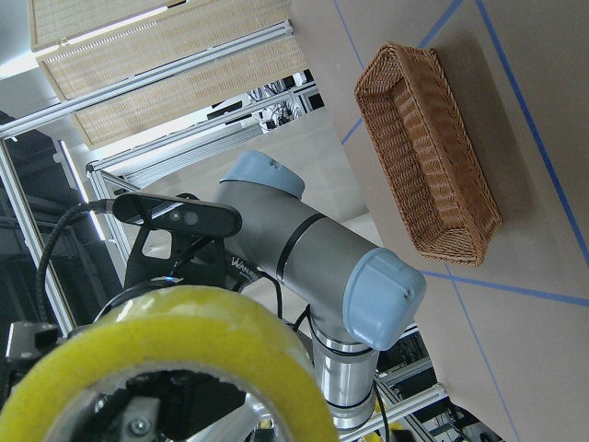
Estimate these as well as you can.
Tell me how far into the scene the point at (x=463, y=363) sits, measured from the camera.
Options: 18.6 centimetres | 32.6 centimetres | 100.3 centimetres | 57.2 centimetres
100.3 centimetres
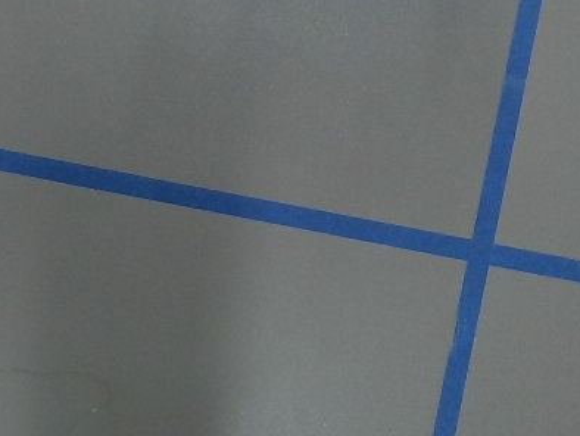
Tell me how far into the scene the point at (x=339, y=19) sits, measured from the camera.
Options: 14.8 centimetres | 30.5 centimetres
30.5 centimetres
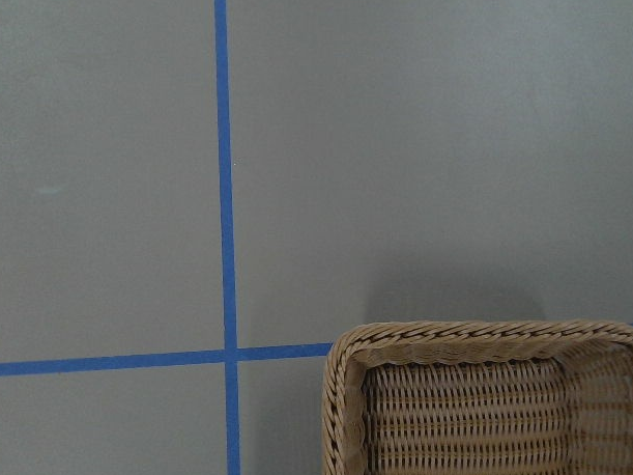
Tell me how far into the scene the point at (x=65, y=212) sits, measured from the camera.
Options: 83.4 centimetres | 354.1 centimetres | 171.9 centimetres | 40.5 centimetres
40.5 centimetres
